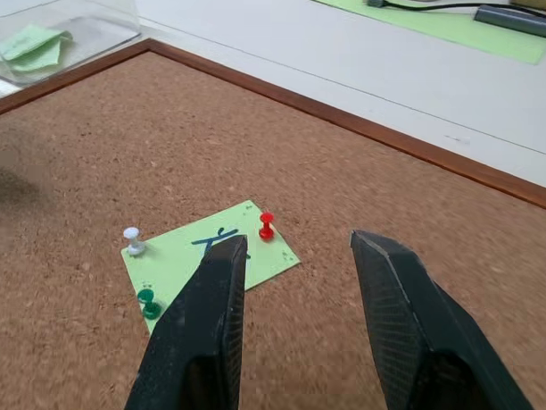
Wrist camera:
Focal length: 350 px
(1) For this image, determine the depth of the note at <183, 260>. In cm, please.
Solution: Approximately 17.0 centimeters.
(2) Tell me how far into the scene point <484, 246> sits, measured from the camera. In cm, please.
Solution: It's 18.6 centimeters away.
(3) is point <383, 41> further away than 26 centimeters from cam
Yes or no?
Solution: yes
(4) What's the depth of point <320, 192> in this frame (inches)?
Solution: I'd estimate 8.2 inches.
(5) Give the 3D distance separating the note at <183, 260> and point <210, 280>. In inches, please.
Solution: Best guess: 4.1 inches.
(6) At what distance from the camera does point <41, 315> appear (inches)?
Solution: It's 5.8 inches away.
